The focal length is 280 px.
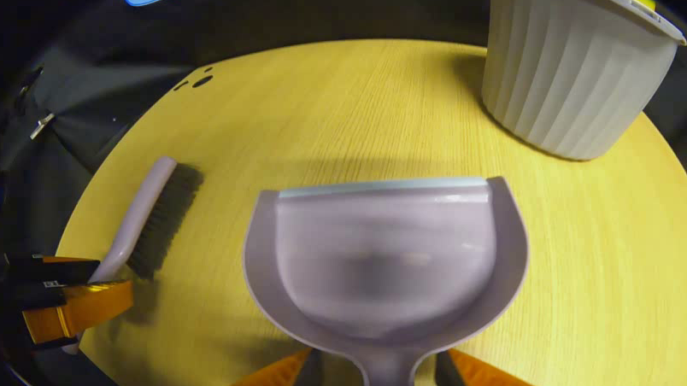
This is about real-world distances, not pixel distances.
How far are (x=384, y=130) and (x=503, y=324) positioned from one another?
17.1cm

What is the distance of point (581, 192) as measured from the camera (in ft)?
0.476

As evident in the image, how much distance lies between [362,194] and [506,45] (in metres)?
0.149

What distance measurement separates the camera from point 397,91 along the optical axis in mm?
230

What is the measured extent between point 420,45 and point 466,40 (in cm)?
5.9

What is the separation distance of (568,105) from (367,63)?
20.7 centimetres

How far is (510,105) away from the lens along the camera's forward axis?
16.2cm

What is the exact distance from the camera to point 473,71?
239 millimetres

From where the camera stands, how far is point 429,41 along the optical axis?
11.38 inches

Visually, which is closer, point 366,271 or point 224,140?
point 366,271

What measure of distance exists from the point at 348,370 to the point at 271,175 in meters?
0.155

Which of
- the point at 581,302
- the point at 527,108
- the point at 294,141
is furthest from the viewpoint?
the point at 294,141

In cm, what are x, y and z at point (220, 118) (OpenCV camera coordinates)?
(-13.1, -9.5, 26.5)

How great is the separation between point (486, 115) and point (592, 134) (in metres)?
0.091

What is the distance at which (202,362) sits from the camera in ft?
0.423

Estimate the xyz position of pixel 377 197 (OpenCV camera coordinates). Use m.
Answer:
(0.019, 0.003, 0.152)

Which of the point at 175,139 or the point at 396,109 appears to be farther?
the point at 175,139

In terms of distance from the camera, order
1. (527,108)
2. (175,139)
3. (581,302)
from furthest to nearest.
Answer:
(175,139)
(527,108)
(581,302)

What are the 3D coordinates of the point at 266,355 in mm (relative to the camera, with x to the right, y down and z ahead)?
(-48, 102, 127)

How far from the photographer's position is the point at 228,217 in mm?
186

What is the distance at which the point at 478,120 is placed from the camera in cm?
19.6

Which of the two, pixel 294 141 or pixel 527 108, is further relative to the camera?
pixel 294 141

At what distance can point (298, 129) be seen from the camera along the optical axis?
22.3 centimetres
